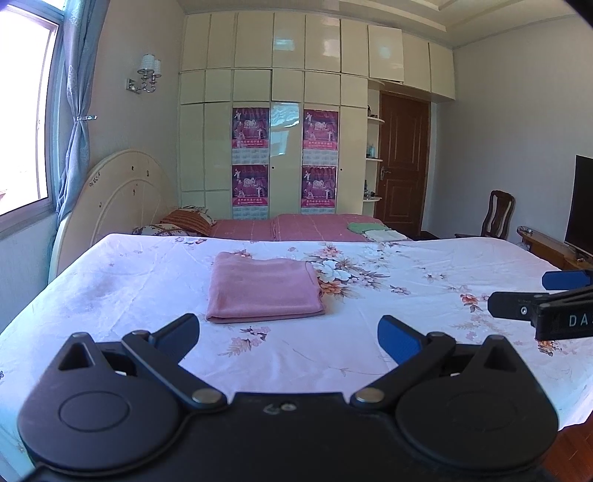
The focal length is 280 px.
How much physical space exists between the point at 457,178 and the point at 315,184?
189.7 cm

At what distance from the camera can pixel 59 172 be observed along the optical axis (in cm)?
89.0

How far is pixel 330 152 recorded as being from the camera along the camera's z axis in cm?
288.5

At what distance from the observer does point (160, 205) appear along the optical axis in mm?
2130

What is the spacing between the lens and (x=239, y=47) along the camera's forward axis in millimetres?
2318

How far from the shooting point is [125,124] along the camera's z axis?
1472mm

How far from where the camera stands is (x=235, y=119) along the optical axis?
8.634ft

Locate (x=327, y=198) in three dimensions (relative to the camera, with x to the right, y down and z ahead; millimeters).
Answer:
(415, -601, 3056)

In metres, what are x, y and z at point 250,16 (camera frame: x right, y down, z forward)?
(-0.429, -2.571, 2.180)

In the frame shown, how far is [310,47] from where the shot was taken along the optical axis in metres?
2.41

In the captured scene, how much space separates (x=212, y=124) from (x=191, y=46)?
982 mm

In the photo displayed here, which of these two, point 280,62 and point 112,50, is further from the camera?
point 280,62

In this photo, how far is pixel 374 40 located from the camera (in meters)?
2.39

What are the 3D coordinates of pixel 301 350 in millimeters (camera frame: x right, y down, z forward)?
(19, 173, 466)

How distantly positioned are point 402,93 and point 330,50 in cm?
121.4

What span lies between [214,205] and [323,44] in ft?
7.23

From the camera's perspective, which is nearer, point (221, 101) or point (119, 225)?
point (119, 225)

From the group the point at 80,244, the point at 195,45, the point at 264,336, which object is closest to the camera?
the point at 264,336

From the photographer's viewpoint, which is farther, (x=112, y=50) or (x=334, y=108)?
(x=334, y=108)

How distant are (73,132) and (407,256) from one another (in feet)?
4.93

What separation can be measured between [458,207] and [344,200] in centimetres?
155.8

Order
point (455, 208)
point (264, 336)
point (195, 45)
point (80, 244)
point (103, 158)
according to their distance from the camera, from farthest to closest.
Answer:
point (455, 208) → point (195, 45) → point (103, 158) → point (80, 244) → point (264, 336)

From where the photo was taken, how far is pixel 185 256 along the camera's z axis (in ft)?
2.74
